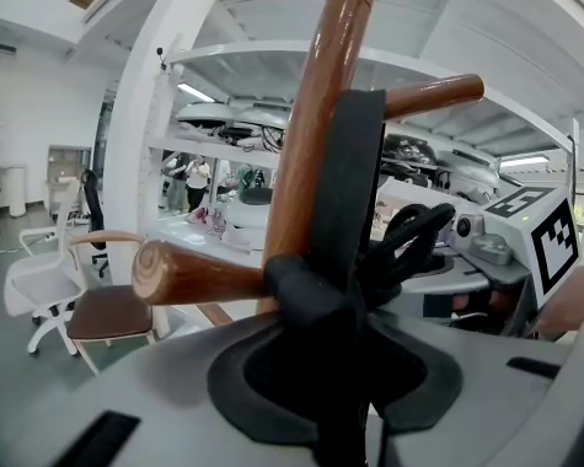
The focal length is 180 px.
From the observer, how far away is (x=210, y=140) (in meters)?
0.766

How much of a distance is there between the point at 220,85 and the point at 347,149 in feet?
4.611

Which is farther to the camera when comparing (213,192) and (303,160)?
(213,192)

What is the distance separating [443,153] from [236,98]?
146.5 cm

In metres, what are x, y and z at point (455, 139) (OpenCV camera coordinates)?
(1.060, -0.627, 0.835)

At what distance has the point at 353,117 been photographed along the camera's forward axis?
81 mm

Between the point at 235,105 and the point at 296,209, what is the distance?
1.580m

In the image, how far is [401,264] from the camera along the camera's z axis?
0.290 ft

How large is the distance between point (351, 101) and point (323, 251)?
3.26 inches

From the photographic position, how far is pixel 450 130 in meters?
0.769

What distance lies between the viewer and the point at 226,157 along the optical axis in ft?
2.148

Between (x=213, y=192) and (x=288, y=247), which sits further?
(x=213, y=192)

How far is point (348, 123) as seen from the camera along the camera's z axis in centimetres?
8.3

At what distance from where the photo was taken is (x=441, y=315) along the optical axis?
102 millimetres

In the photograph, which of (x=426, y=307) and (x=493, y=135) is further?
(x=493, y=135)

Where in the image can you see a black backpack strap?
(355, 173)

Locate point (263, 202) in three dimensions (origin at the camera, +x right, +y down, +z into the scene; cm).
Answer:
(-13.1, -14.2, 85.0)

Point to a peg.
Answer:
[201, 270]

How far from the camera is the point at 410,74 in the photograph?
0.429 meters

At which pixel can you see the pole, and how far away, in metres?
(325, 90), 0.087 metres
